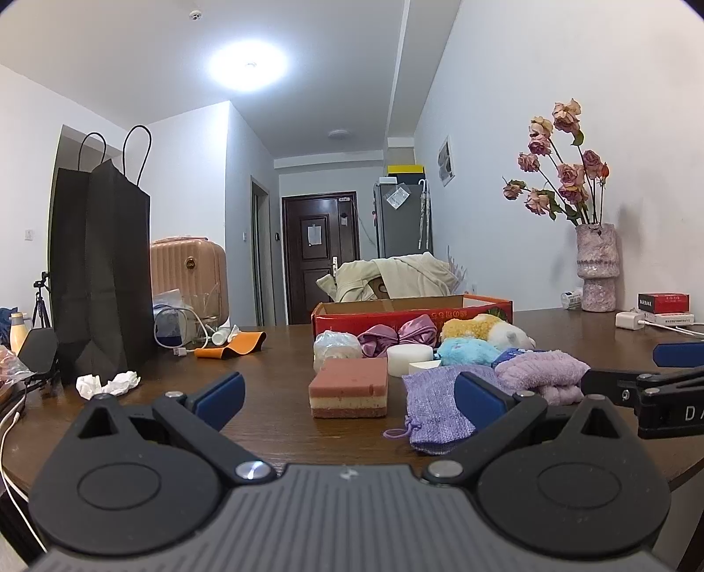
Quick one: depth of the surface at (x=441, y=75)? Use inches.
It's 84.4 inches away.

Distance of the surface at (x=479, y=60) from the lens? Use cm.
Around 139.9 centimeters.

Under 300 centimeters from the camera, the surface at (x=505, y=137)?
yes

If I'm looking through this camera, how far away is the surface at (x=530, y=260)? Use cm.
About 128.3 centimeters from the camera.

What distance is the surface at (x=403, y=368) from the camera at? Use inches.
I'd say 15.5 inches.

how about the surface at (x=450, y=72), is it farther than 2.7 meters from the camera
no

